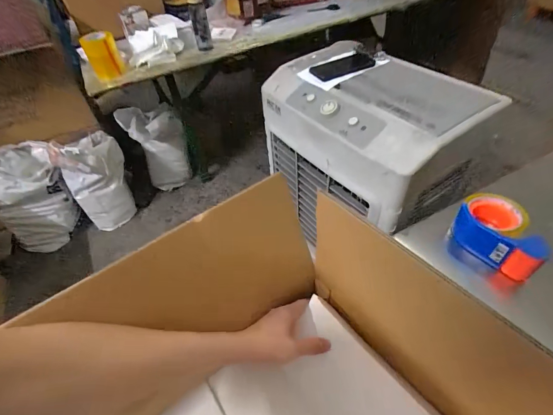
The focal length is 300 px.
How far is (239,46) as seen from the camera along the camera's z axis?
4.562 ft

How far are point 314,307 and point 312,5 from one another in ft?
5.935

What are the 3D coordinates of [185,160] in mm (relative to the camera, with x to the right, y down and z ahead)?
(-507, -256, 1694)

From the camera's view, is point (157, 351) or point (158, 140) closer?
point (157, 351)

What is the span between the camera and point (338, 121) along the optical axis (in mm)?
675

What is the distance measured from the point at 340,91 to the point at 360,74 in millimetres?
89

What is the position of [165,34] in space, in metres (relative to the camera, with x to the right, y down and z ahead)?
(-0.497, -0.772, 1.396)

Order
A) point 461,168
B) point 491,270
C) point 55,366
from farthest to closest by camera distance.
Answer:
point 461,168
point 491,270
point 55,366

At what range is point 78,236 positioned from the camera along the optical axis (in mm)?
1556

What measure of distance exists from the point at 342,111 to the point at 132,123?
3.703ft

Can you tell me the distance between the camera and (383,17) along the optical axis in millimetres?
1725

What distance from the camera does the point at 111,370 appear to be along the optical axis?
0.311 meters

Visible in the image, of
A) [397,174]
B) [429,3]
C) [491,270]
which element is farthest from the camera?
[429,3]

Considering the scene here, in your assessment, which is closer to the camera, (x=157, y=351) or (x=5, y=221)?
(x=157, y=351)

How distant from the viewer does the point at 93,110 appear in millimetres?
1604

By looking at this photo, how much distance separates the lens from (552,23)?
205.3cm

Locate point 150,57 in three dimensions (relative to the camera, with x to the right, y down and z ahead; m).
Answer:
(-0.545, -0.646, 1.343)

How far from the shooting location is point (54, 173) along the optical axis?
1405 millimetres

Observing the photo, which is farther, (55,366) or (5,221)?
(5,221)

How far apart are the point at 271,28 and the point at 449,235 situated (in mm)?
1386

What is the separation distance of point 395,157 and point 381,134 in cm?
6.7

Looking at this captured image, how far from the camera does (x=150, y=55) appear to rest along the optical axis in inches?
52.38

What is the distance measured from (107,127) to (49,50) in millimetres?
405
